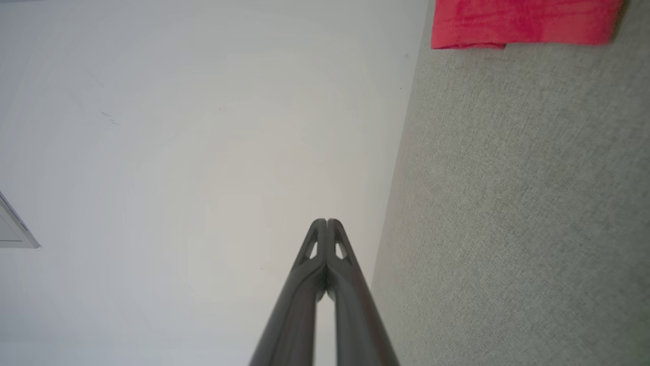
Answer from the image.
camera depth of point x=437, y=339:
248 mm
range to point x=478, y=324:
191 mm
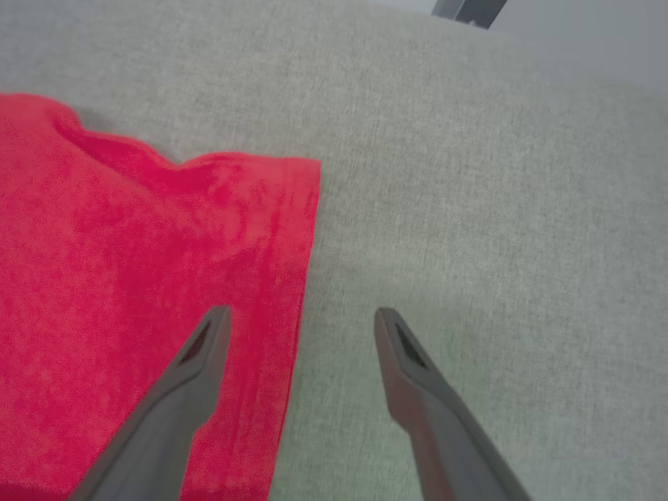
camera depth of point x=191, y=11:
199 mm
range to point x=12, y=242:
131 mm
